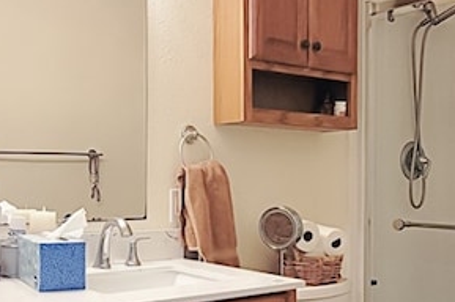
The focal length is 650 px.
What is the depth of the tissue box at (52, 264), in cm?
157.6
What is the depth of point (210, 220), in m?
2.141
